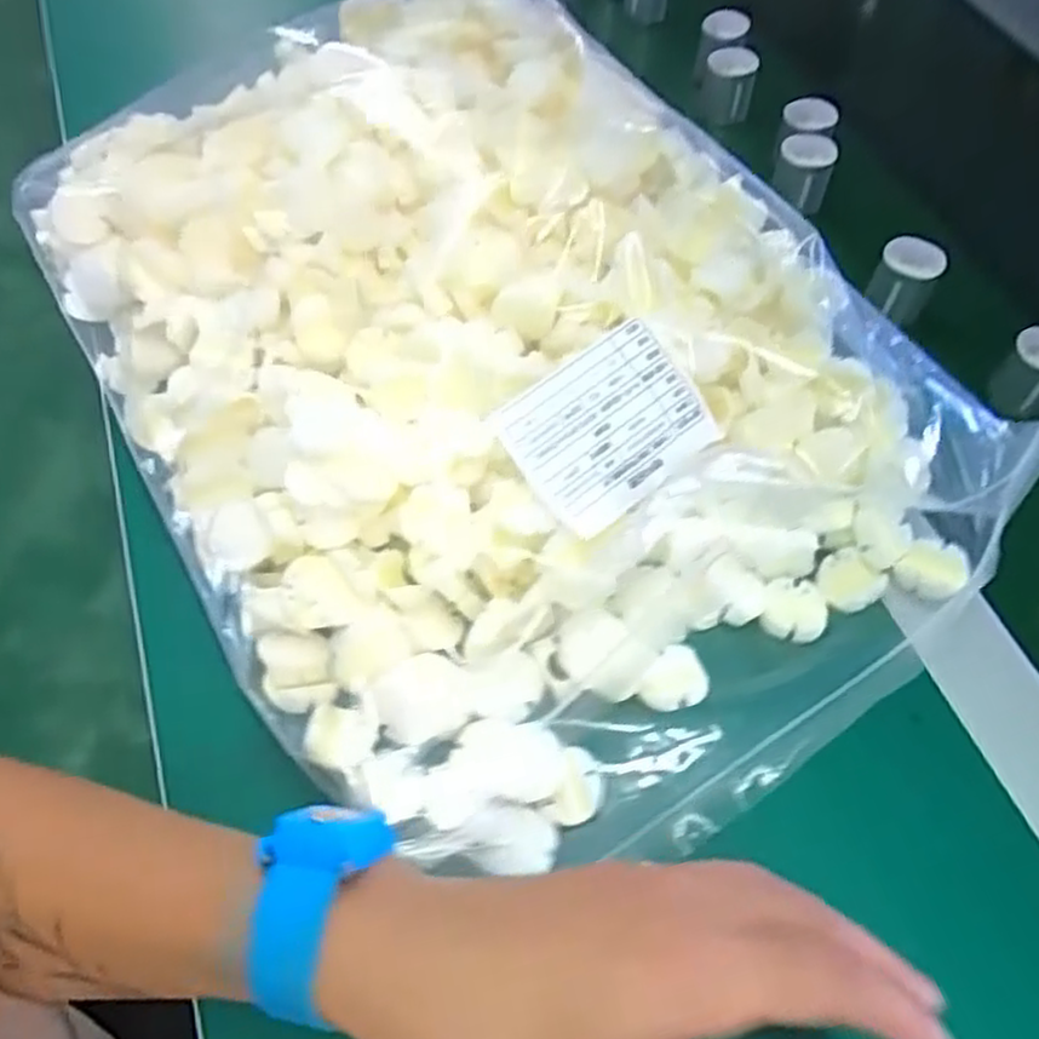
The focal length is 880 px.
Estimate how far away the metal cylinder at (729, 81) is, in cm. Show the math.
Endpoints: (737, 45), (717, 126)
True span ≈ 5.3 cm
Apparent span = √((737 − 717)² + (126 − 45)²) = 83 px
Distance from the camera = focal length × true span ÷ apparent span = 880 × 5.3 ÷ 83 = 56.2 cm
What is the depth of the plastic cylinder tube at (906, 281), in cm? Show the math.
Endpoints: (930, 241), (884, 316)
True span ≈ 4.6 cm
Apparent span = √((930 − 884)² + (316 − 241)²) = 88 px
Distance from the camera = focal length × true span ÷ apparent span = 880 × 4.6 ÷ 88 = 46.0 cm
